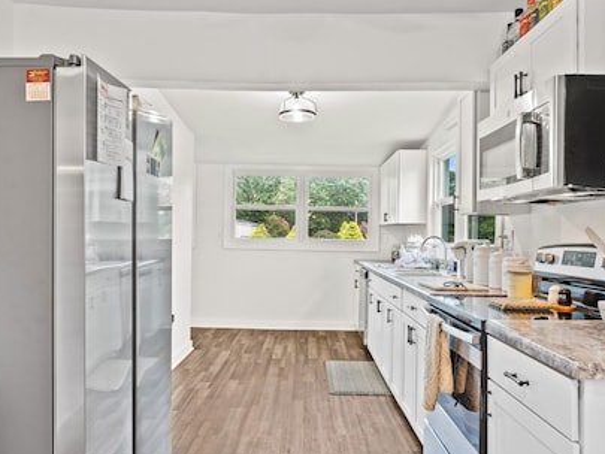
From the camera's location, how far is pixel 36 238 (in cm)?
178

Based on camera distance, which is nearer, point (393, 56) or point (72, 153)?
point (72, 153)

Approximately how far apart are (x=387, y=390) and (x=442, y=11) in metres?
2.72

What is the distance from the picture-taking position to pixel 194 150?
6.72m

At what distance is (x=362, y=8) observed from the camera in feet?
9.64

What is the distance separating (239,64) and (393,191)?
3.53m

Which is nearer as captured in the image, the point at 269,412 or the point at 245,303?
the point at 269,412

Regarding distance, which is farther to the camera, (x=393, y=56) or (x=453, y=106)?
(x=453, y=106)

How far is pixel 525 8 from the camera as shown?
9.49 feet

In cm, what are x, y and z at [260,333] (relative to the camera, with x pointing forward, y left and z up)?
(677, 49, -125)

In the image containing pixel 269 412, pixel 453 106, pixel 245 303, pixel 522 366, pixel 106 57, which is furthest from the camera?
pixel 245 303

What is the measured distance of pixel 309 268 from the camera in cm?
714

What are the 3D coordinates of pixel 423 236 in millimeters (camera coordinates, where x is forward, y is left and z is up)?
(6192, -1288, -104)

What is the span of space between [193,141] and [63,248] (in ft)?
14.5

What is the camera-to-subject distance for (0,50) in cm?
286

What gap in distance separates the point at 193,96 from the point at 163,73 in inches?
79.9

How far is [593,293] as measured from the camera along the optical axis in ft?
7.45

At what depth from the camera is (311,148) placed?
658cm

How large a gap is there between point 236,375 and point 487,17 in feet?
10.7

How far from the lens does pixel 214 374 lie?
4.83 m

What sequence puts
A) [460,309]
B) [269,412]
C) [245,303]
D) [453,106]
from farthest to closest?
[245,303] > [453,106] > [269,412] > [460,309]

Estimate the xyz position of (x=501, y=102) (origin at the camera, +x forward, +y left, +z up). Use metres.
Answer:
(2.84, -0.97, 0.61)

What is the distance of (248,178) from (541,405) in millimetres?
5984
